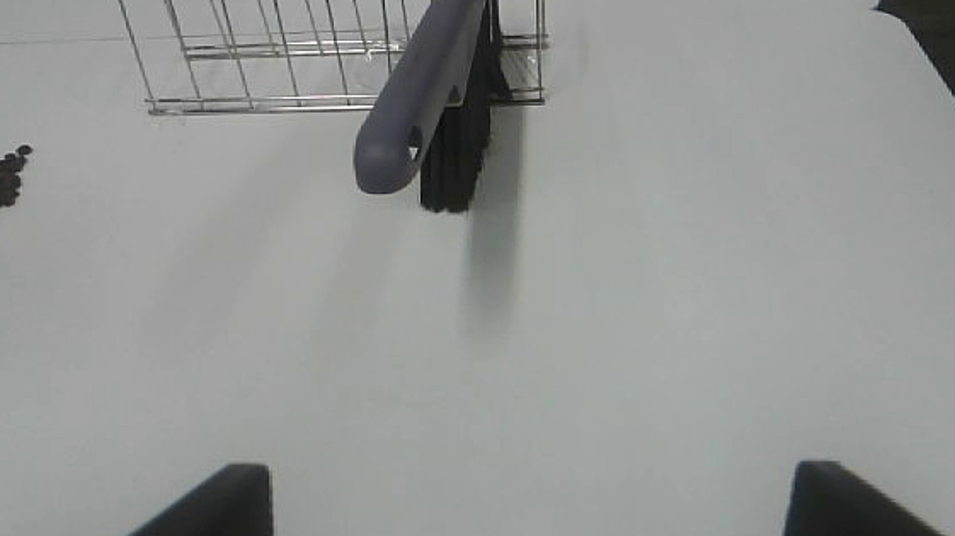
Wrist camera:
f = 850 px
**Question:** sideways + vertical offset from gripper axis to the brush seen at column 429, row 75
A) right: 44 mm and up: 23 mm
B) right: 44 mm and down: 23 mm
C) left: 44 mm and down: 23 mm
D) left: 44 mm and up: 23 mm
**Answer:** D

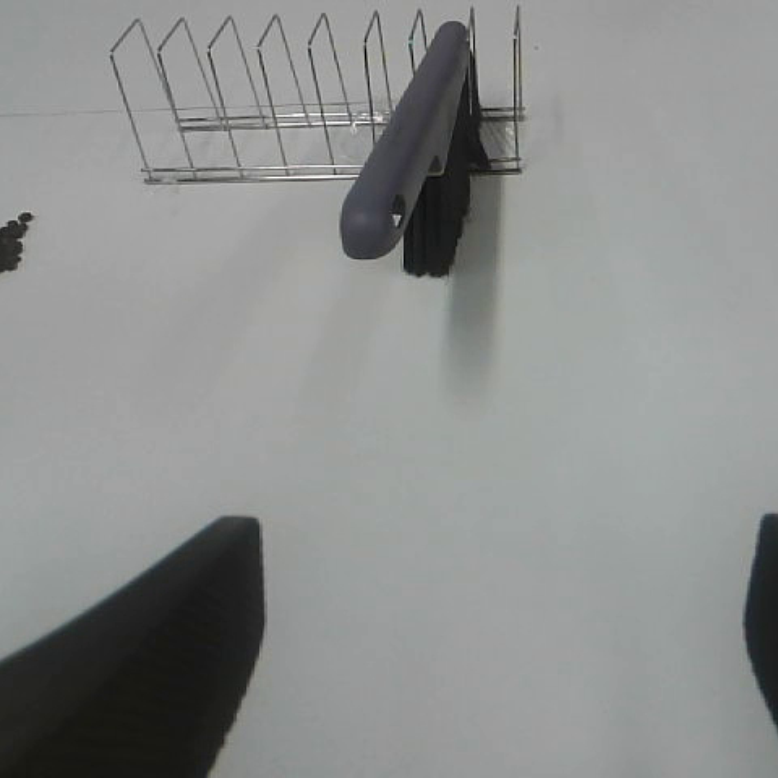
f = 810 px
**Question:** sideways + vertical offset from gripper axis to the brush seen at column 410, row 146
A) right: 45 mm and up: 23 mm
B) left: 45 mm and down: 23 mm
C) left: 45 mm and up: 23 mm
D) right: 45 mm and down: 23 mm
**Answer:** C

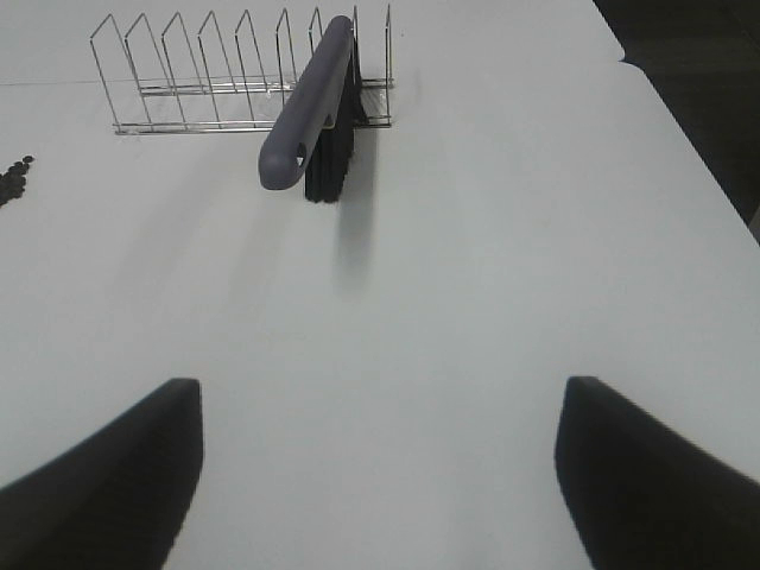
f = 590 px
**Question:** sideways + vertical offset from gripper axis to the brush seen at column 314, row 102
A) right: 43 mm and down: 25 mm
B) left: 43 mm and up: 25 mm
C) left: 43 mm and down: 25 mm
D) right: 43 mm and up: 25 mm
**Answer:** B

